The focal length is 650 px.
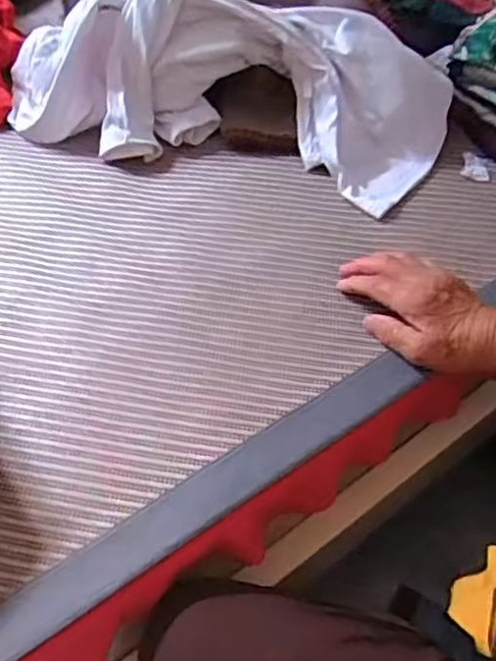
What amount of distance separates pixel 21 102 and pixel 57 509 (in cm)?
51.6

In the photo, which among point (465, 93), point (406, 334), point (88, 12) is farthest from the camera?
point (465, 93)

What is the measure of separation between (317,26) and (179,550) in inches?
21.36

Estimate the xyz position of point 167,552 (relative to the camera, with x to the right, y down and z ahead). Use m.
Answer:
(-0.058, 0.153, 0.442)

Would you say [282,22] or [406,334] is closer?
[406,334]

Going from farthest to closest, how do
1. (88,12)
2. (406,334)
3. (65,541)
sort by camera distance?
(88,12) > (406,334) > (65,541)

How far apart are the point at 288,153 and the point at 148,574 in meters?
0.472

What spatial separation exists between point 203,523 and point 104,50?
509 millimetres

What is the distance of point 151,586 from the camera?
44.0 cm

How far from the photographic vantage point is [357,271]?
597mm

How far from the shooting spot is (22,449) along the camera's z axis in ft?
1.592

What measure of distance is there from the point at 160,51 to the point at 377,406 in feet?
1.419

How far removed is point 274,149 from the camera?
28.30 inches

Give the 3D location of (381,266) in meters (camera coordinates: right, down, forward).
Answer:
(0.112, -0.056, 0.588)

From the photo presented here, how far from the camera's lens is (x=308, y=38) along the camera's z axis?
0.685 meters

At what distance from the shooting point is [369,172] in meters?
0.714

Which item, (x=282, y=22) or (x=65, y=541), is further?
(x=282, y=22)

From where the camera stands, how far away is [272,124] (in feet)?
2.356

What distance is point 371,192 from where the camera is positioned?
680 millimetres

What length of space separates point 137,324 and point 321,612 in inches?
12.31

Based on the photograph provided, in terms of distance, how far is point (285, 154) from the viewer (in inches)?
28.38

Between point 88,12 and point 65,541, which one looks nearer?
point 65,541

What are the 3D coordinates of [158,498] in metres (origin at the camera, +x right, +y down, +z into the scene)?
(-0.068, 0.122, 0.466)
